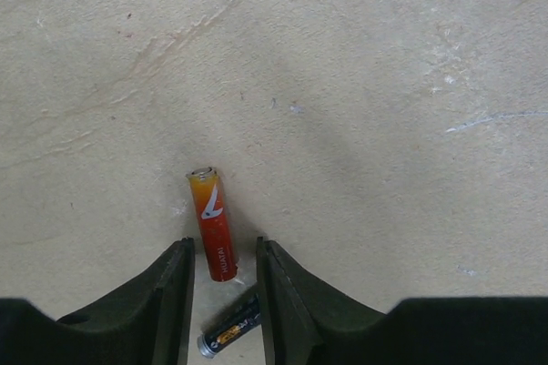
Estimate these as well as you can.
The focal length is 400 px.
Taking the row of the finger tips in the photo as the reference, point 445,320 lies below it.
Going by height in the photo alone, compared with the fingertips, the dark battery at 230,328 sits lower.
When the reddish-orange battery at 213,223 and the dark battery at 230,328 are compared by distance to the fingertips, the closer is the reddish-orange battery.
